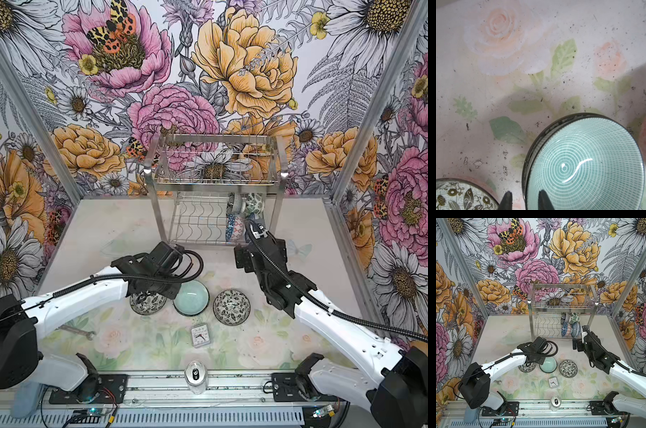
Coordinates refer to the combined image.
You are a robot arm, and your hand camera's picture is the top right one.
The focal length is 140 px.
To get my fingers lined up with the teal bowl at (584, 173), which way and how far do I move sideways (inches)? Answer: Roughly 2.8 inches to the right.
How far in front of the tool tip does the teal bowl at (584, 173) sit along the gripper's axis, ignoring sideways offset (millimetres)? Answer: Around 60 millimetres to go.
